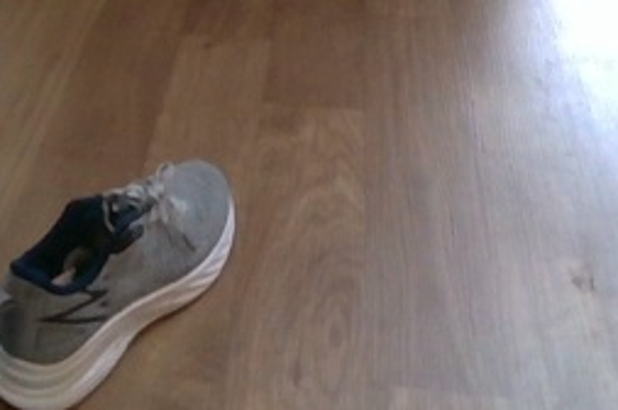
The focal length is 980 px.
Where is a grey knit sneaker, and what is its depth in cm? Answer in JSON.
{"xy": [138, 250], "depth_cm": 72.6}
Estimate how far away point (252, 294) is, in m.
0.80
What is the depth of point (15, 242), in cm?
84.9
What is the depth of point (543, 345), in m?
0.75
